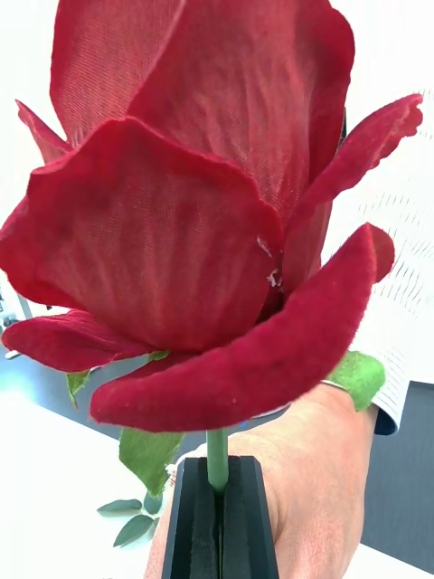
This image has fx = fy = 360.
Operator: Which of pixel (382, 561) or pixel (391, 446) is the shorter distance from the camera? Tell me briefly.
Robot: Pixel (382, 561) is in front.
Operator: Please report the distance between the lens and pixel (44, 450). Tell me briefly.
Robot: Pixel (44, 450) sits about 68.9 centimetres away.
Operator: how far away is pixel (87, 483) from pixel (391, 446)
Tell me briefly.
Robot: 133.8 centimetres
